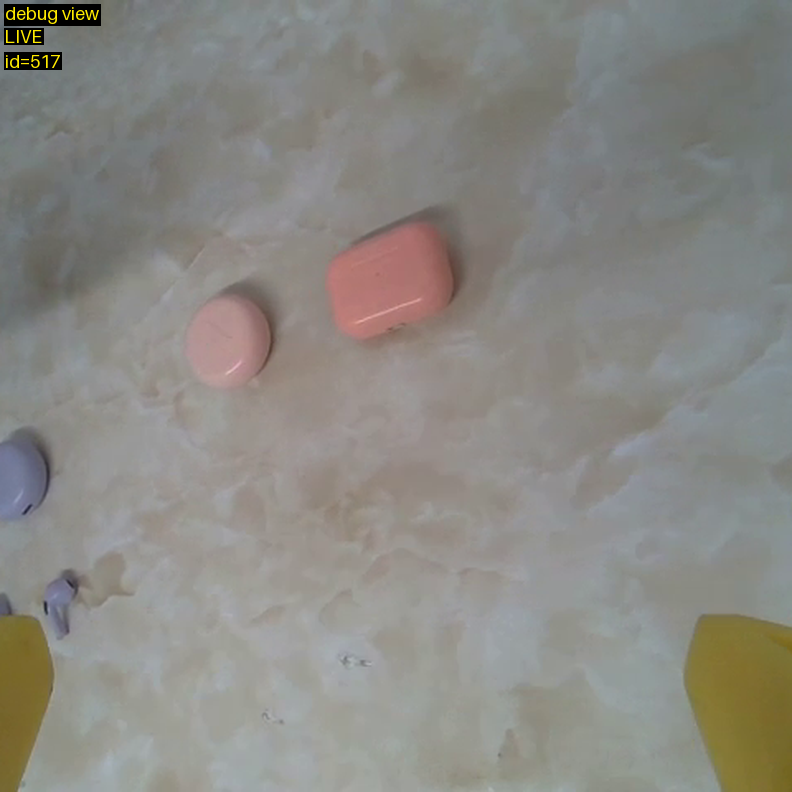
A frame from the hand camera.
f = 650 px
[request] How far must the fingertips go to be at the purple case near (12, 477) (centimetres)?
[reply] It's 36.2 centimetres.
